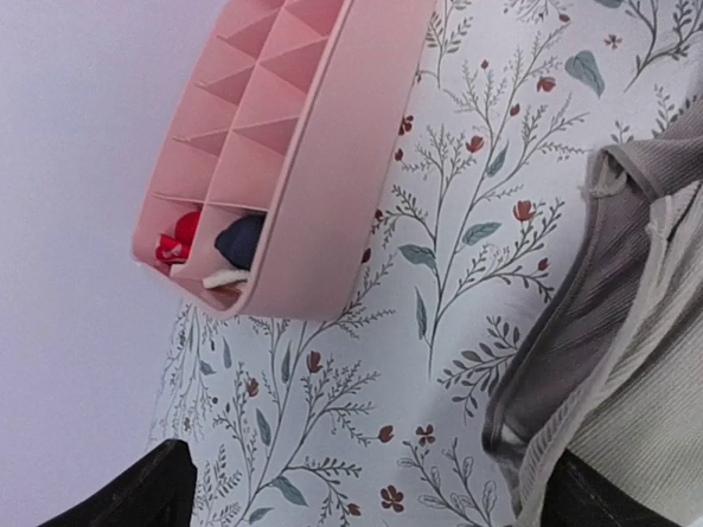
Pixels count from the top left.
The camera is separated from the spot at (548,217) by 18.3 centimetres.
With the spot at (549,271) set to zero depth, the spot at (61,501) sits at 18.2 centimetres.
The spot at (375,329) lies at roughly 24.0 centimetres from the camera.
The camera depth at the spot at (234,124) is 28.3 centimetres.
Of the spot at (384,136) and the spot at (330,89), the camera is farther from the spot at (384,136).
